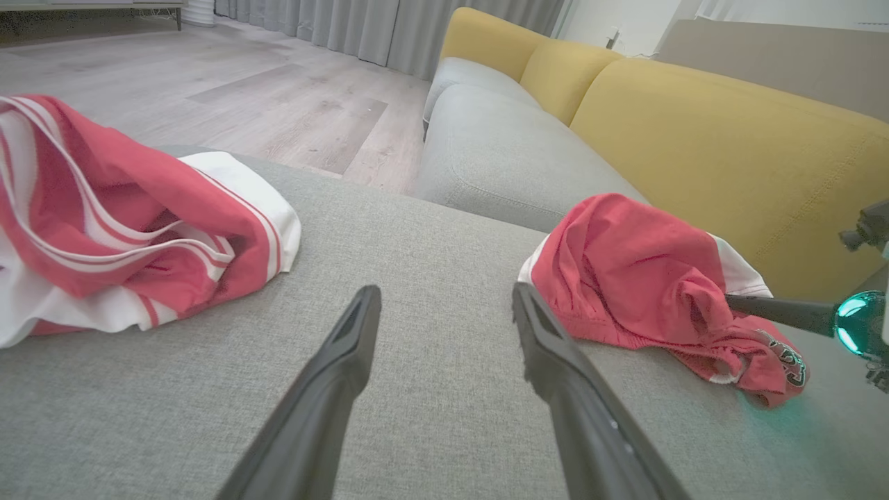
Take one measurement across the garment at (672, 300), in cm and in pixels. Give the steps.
True size ≈ 10.0 cm
Opposite edges: (655, 346), (701, 230)
Size in the image = √((701 − 655)² + (346 − 230)²) = 125 px
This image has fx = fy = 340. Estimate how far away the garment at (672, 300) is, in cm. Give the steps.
Distance from the camera = focal length × true size ÷ size in the image = 340 × 10.0 ÷ 125 = 27.2 cm
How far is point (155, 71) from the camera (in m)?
1.49
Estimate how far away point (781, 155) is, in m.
0.62
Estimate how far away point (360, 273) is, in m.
0.26
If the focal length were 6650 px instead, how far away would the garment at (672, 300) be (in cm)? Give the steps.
Distance from the camera = focal length × true size ÷ size in the image = 6650 × 10.0 ÷ 125 = 532.0 cm
